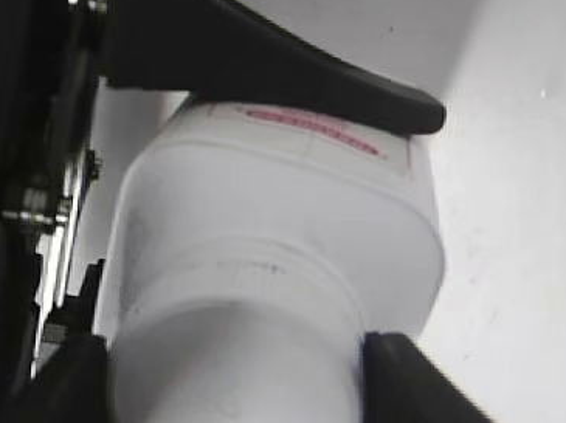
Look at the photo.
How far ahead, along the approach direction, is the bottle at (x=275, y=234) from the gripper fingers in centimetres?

~0.6 cm

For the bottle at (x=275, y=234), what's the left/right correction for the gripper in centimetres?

0.6 cm to the right

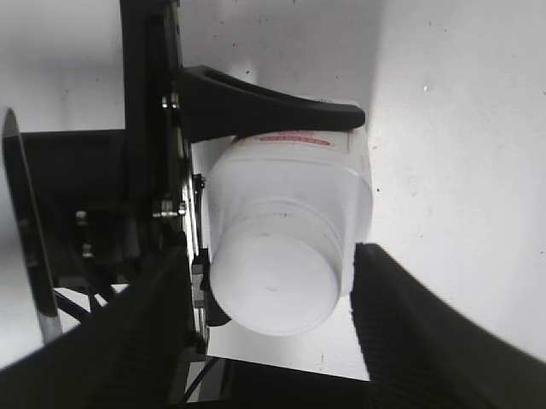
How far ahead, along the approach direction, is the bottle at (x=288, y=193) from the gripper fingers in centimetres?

~1.4 cm

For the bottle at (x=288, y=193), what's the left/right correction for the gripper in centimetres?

0.6 cm to the right

